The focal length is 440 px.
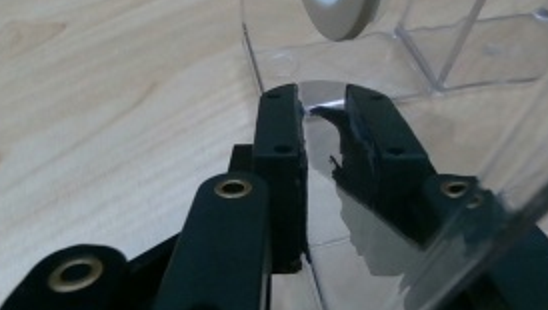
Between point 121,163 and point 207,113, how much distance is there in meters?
0.039

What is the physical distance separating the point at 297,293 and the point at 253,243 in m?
0.073

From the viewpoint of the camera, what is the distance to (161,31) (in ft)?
0.698

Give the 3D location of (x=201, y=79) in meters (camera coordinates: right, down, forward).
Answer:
(-0.032, -0.034, 0.194)

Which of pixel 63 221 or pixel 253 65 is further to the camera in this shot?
pixel 253 65

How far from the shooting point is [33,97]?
0.617 feet

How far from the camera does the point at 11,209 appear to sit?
158 millimetres

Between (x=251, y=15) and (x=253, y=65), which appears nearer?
(x=253, y=65)

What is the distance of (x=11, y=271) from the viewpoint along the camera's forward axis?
5.74 inches

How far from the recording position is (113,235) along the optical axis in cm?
15.2

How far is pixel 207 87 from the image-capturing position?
19.2cm

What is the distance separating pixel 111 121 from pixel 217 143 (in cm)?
4.5

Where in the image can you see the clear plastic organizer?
(515, 23)

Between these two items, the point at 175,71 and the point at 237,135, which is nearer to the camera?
the point at 237,135

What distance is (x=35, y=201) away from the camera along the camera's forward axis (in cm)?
16.0

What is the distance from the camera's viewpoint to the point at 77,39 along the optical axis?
209 mm

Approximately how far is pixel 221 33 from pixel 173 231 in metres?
0.104

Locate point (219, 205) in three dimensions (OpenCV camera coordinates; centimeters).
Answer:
(-0.9, 0.8, 7.3)
